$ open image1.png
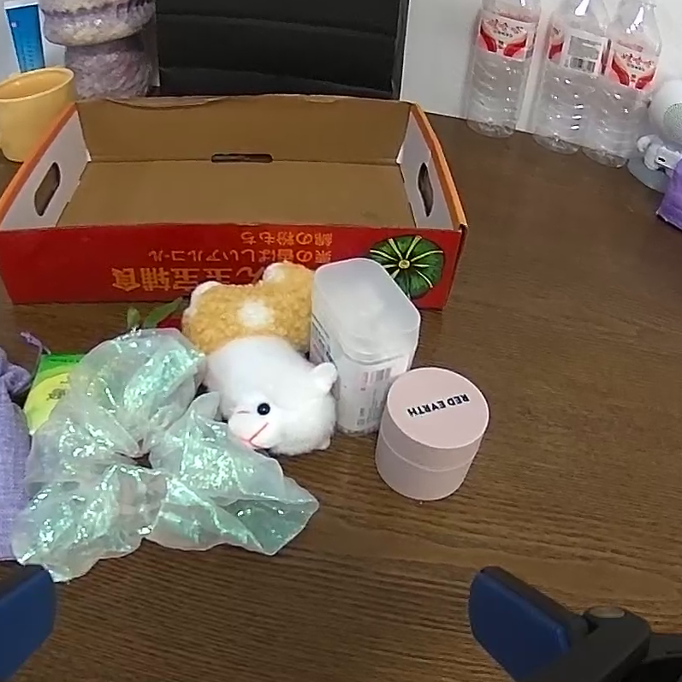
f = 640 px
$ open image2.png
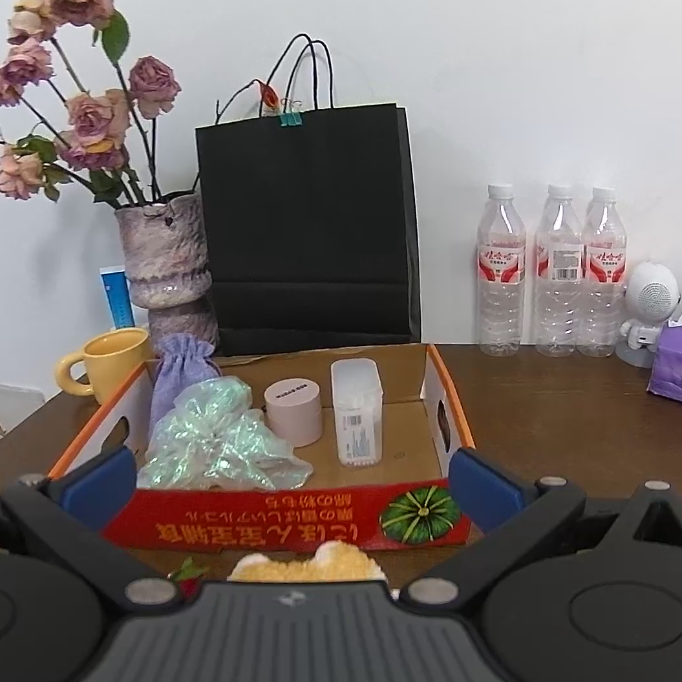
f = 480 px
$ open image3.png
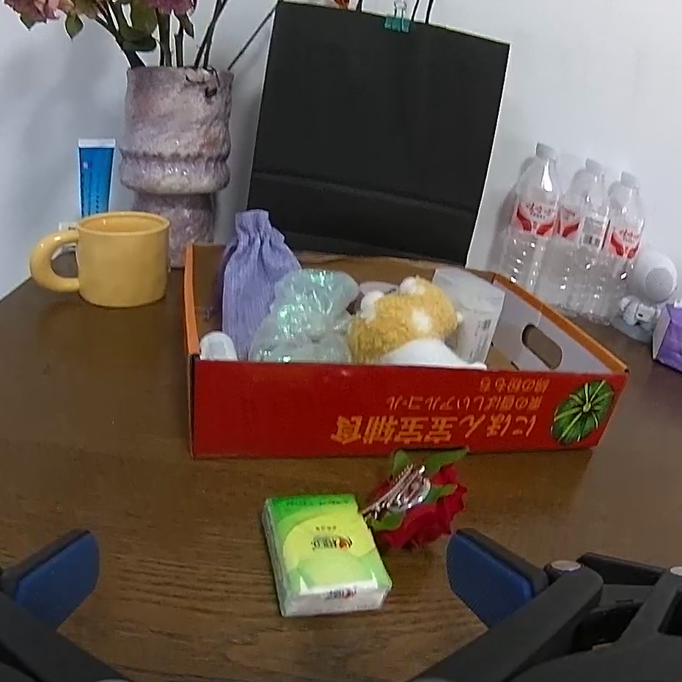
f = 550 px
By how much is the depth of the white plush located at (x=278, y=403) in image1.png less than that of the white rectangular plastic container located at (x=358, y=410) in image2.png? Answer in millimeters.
72
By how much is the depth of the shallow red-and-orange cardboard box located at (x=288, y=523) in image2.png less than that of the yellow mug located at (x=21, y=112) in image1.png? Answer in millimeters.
236
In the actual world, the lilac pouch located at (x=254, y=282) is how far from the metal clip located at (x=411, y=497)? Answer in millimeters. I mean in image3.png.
255
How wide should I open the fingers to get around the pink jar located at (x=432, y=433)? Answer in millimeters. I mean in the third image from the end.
54
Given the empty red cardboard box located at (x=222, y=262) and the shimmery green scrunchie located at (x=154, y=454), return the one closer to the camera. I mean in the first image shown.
shimmery green scrunchie
